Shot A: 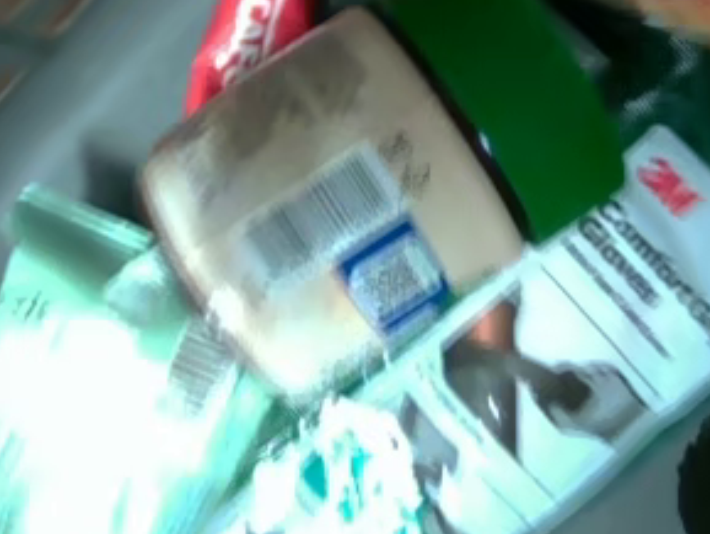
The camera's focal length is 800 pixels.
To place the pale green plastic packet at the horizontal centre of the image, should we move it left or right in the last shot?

Right

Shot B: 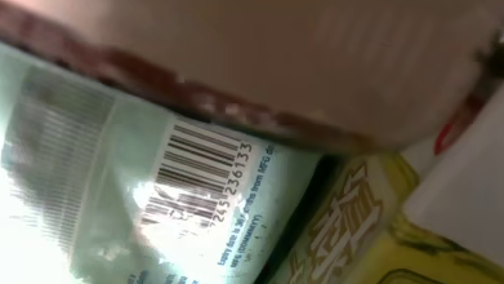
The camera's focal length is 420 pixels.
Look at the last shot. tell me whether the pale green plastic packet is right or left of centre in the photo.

Left

